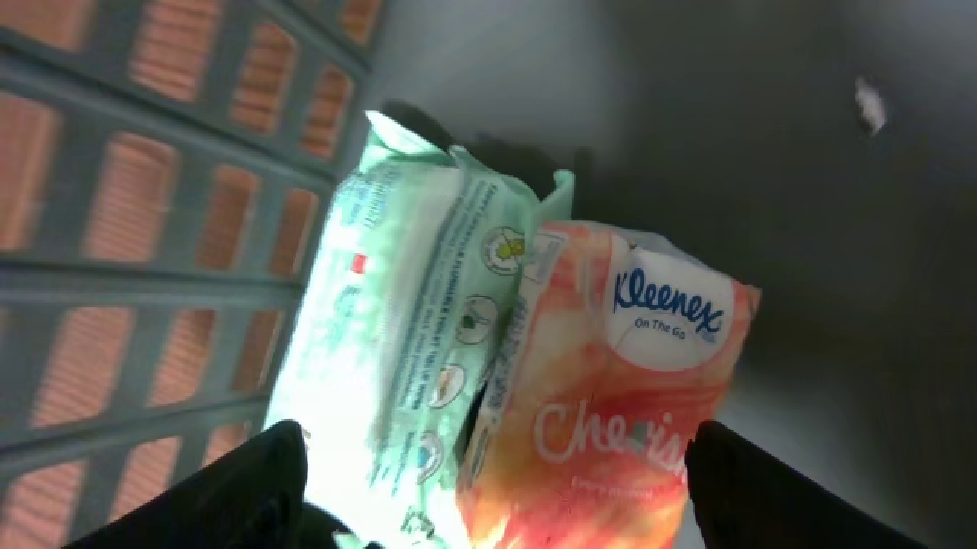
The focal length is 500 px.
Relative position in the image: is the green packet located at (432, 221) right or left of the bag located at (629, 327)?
left
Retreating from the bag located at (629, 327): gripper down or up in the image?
down
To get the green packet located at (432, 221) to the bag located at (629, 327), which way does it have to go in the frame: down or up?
down
